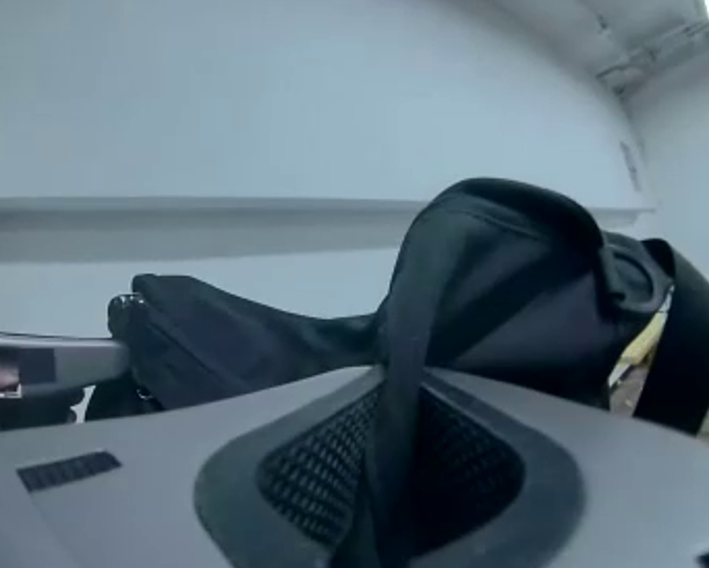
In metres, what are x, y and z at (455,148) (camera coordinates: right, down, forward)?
(0.444, -0.601, 1.251)

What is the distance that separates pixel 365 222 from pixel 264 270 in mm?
421

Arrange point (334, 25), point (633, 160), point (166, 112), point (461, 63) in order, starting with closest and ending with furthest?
point (166, 112) < point (334, 25) < point (461, 63) < point (633, 160)

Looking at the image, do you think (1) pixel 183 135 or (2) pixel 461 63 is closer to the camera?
(1) pixel 183 135

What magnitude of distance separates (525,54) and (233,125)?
2.026 metres

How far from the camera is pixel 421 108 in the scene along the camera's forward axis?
3.912 ft

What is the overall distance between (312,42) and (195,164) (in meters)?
0.671

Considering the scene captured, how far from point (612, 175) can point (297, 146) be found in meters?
2.557

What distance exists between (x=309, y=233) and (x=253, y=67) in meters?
0.626

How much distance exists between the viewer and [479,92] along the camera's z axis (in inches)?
53.31

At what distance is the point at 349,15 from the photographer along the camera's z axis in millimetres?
1063

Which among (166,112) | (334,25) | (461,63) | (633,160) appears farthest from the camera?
(633,160)

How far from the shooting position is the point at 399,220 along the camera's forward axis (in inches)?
49.13

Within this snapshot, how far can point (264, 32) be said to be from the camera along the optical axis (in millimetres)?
925

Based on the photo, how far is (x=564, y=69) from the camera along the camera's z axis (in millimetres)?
1826

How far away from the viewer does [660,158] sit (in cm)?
222.0

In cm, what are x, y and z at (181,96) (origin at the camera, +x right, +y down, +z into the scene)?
(-57.0, -56.2, 82.8)

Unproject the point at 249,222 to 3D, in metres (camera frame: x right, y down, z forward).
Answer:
(-0.353, -0.196, 1.022)

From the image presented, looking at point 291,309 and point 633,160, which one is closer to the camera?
point 291,309

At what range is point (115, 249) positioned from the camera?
0.855 metres

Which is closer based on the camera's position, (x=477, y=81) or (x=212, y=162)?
(x=212, y=162)

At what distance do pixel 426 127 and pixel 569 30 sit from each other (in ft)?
6.605

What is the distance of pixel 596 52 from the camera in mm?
1828
